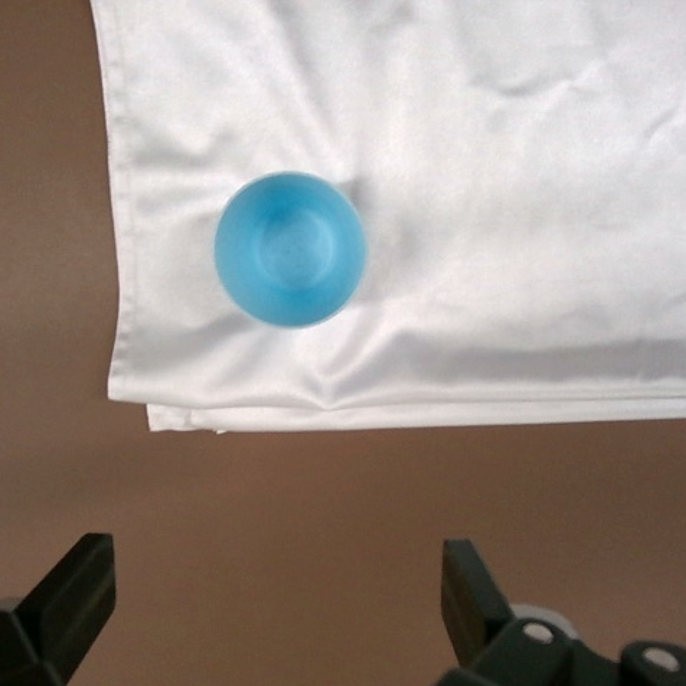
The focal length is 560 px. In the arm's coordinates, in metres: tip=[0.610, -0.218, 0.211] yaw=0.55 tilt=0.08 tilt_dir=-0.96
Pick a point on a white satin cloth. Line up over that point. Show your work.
White satin cloth: pixel (551, 166)
Spot straight below the gripper: (296, 395)
Gap right in the picture: about 0.162 m
Gap up in the picture: about 0.140 m
Picture right, in the arm's axes = (cos(yaw), sin(yaw)) = (cos(0.55), sin(0.55)) = (0.853, 0.523)
Picture up, in the arm's axes = (-sin(yaw), cos(yaw)) = (-0.523, 0.853)
Move = gap right * picture right + gap up * picture up = 0.162 * (0.853, 0.523) + 0.140 * (-0.523, 0.853) = (0.065, 0.204) m
Goal = tip + move = (0.610, -0.218) + (0.065, 0.204) = (0.675, -0.014) m
Length of the move = sqrt(0.065^2 + 0.204^2) = 0.214 m
Lined up to begin with (within 0.02 m)? 0.214 >= 0.02, so no
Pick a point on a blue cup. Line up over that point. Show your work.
Blue cup: pixel (288, 244)
Spot straight below the gripper: (296, 395)
Gap right in the picture: about -0.003 m
Gap up in the picture: about 0.095 m
Picture right, in the arm's axes = (cos(yaw), sin(yaw)) = (cos(0.55), sin(0.55)) = (0.853, 0.523)
Picture up, in the arm's axes = (-sin(yaw), cos(yaw)) = (-0.523, 0.853)
Move = gap right * picture right + gap up * picture up = -0.003 * (0.853, 0.523) + 0.095 * (-0.523, 0.853) = (-0.052, 0.079) m
Goal = tip + move = (0.610, -0.218) + (-0.052, 0.079) = (0.558, -0.139) m
Length of the move = sqrt((-0.052)^2 + 0.079^2) = 0.095 m
Lined up to begin with (within 0.02 m)? 0.095 >= 0.02, so no
